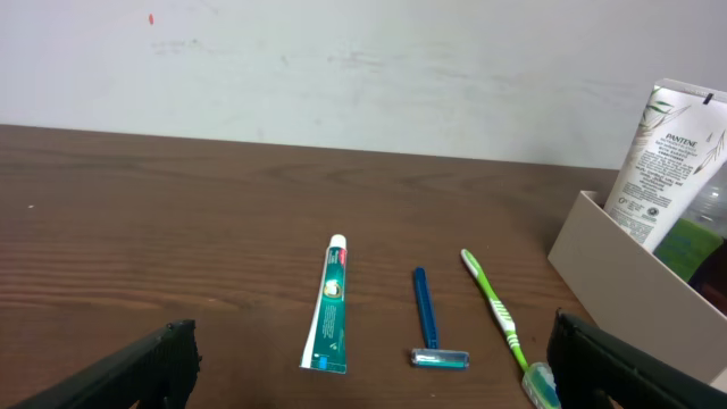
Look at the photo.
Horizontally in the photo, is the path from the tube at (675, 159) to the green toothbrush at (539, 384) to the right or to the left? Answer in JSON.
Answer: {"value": "left"}
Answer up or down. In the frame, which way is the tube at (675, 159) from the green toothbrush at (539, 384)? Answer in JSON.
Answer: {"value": "up"}
